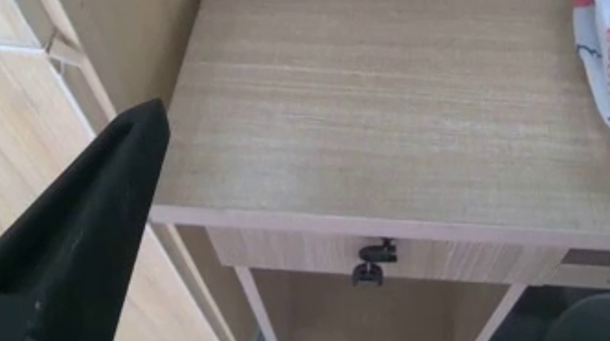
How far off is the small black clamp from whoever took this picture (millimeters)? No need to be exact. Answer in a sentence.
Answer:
The small black clamp appears at a camera distance of 473 mm.
